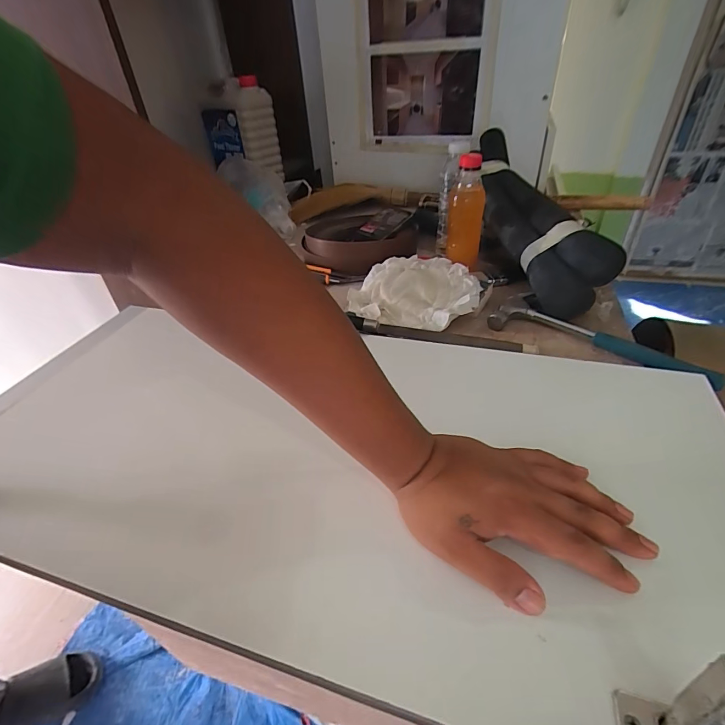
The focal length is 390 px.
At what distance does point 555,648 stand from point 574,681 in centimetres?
1.6

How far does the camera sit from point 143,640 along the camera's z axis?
94.0 cm

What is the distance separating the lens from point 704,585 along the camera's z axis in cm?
25.9

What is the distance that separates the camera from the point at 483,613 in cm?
25.1

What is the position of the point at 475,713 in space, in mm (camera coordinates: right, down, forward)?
(61, 189, 212)

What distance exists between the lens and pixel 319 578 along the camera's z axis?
0.914 ft

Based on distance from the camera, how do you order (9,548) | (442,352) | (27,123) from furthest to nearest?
(442,352), (9,548), (27,123)

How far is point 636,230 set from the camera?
197.5cm

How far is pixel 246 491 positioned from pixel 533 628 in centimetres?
23.1

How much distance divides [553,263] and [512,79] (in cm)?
57.7

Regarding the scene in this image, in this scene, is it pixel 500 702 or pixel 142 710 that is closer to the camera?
pixel 500 702

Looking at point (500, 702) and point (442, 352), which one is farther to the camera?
point (442, 352)

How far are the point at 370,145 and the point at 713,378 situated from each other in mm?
923

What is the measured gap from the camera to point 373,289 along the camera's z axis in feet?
1.996

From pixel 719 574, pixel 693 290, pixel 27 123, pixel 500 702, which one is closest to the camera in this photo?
pixel 27 123

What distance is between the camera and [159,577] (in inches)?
11.16

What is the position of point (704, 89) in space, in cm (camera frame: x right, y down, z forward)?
(142.1, -113.4, 163.6)

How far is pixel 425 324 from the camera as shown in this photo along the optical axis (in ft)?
1.737

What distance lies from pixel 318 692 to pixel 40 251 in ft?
2.440

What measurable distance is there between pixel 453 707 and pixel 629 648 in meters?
0.110

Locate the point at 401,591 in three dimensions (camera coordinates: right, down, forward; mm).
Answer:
(27, 155, 267)

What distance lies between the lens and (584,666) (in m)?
0.226

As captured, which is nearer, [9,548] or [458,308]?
[9,548]
